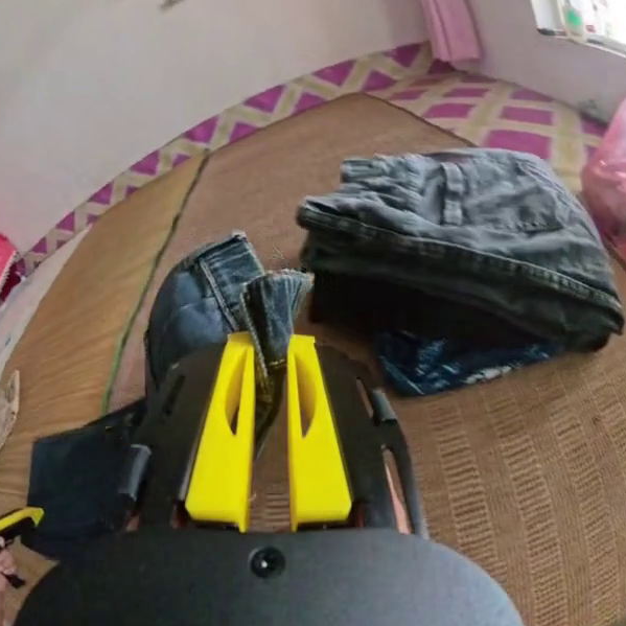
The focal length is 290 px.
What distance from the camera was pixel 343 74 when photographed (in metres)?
1.37

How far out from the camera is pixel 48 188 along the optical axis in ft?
4.99

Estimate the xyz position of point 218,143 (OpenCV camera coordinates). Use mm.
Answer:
(-540, -1034, 1596)

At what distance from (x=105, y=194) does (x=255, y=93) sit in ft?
4.02

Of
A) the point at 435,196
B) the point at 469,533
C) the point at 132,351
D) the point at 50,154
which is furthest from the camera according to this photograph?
the point at 50,154

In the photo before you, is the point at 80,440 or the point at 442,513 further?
the point at 80,440

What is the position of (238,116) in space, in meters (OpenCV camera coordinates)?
(-0.397, -1.148, 1.497)

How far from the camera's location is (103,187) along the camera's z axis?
1645 mm

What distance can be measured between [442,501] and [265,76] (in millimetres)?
1899

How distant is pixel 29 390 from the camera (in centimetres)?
68.2

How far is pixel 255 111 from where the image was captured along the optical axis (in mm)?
1487

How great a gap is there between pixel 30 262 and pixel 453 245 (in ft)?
10.13

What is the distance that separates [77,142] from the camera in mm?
1379

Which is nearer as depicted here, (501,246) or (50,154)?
(501,246)

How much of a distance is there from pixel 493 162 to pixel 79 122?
217.8 cm

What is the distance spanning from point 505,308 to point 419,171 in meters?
0.21

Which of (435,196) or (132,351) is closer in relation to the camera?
(435,196)

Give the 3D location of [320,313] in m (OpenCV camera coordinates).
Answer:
(0.011, 0.000, 0.423)

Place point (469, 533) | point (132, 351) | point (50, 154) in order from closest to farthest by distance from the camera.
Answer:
1. point (469, 533)
2. point (132, 351)
3. point (50, 154)

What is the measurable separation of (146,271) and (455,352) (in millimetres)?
856

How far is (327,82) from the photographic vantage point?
1397 millimetres

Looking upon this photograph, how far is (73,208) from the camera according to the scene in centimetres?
168.7

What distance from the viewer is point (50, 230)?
5.738 ft
